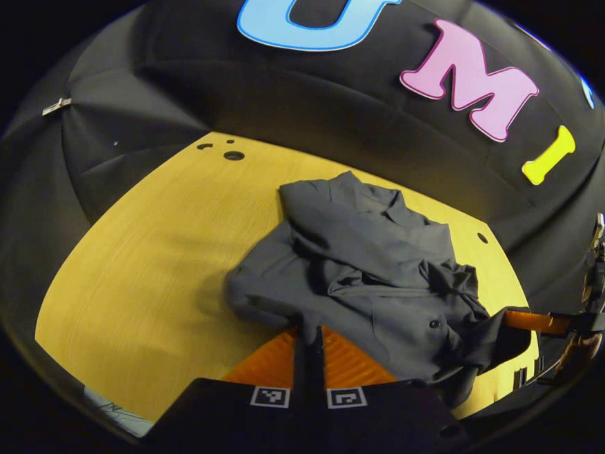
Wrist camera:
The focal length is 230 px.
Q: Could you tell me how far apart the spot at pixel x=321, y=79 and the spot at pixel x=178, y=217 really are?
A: About 17.3 in.
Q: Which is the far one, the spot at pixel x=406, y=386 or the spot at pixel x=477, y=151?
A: Looks like the spot at pixel x=477, y=151.
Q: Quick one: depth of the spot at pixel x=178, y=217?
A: Roughly 13.1 in from the viewpoint.
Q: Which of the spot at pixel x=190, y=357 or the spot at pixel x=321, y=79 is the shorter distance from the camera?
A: The spot at pixel x=190, y=357.
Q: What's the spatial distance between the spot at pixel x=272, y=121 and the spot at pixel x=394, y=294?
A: About 21.4 in, straight-line.
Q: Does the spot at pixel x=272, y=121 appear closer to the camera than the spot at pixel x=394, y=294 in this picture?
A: nope
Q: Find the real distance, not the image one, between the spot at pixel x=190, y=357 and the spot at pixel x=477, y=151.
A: Best guess: 30.4 in.
